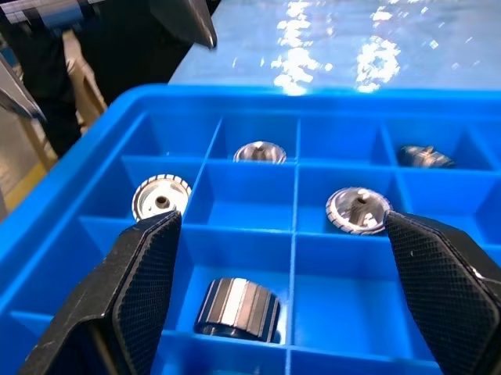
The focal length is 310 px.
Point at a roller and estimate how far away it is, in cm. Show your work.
Pixel: (237, 310)
Edges: (202, 303), (279, 313)
Size in pixels = sqrt((279 - 202)**2 + (313 - 303)**2) = 78 px
True size ~ 3.3 cm
Depth = focal length * true size / size in pixels = 310 * 3.3 / 78 = 13.1 cm
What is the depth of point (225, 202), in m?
0.190
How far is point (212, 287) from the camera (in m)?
0.136
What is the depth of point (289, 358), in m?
0.104
